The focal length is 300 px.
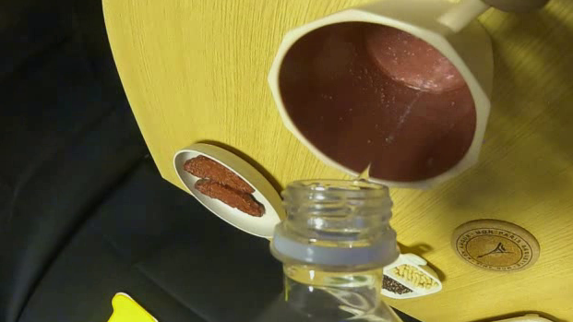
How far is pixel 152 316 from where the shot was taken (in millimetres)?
584

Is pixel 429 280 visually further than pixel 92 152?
No

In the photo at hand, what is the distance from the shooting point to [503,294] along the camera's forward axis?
0.955 feet

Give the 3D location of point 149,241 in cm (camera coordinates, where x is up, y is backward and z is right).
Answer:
(-21.7, -71.9, -37.1)

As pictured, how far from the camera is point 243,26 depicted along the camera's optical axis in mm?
244

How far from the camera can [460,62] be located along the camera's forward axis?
79 mm

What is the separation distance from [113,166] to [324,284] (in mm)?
934

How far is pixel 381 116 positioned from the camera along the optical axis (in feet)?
0.52

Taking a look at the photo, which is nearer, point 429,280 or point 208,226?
point 429,280

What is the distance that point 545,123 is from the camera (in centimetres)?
14.8

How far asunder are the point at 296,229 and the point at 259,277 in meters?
0.63

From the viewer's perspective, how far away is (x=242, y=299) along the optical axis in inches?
23.81

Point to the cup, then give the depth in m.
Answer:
(383,93), 0.168 m

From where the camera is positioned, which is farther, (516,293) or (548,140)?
(516,293)

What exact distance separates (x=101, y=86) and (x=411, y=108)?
0.90 metres

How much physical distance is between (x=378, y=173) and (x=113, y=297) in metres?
0.79

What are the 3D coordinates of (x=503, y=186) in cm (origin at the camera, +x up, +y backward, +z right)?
(-1.3, -20.2, 17.5)

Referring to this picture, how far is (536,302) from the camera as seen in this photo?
25.7cm
